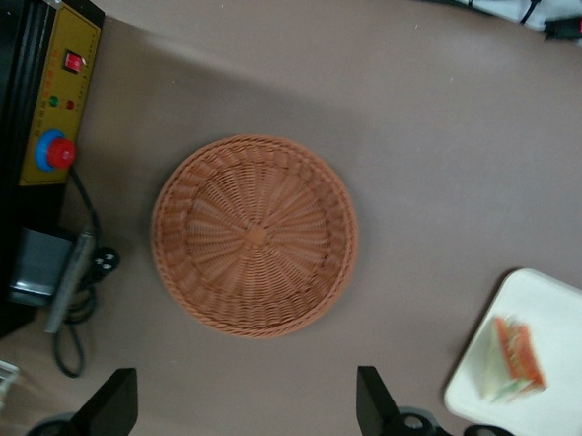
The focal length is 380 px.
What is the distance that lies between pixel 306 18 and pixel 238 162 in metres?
0.23

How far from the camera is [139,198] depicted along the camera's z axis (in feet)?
1.95

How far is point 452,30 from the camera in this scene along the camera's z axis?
552mm

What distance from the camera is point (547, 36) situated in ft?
1.78

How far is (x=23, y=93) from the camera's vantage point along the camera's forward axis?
446 mm

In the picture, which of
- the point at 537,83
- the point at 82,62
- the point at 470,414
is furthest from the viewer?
the point at 470,414

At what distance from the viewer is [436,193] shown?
58.3 cm

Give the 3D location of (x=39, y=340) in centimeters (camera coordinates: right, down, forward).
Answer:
(-40.8, 20.0, 62.8)

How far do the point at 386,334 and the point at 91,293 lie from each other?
1.559ft

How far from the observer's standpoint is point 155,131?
0.58m

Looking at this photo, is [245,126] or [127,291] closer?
[245,126]

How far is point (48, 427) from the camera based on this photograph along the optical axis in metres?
0.10

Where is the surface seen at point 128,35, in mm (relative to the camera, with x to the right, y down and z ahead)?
(-237, -267, 562)

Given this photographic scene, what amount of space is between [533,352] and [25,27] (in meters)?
0.80

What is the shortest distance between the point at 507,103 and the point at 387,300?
1.155 feet

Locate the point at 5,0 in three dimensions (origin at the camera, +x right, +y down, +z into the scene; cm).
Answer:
(-30.8, -23.5, 42.2)

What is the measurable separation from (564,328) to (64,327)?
2.661 feet

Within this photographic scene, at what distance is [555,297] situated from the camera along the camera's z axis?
0.60 meters

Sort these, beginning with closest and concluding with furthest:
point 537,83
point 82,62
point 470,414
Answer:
point 82,62
point 537,83
point 470,414

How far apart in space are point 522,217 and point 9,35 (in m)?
0.72

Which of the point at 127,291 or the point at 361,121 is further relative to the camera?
the point at 127,291

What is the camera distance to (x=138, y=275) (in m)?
0.61
